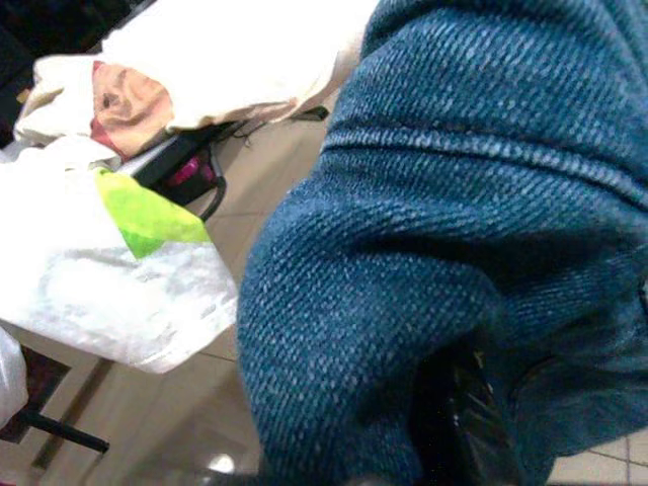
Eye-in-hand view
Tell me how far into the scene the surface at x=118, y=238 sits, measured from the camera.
About 30.3 cm.
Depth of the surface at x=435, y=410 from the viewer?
Roughly 6.3 cm.
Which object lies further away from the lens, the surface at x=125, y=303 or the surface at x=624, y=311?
The farther one is the surface at x=125, y=303.
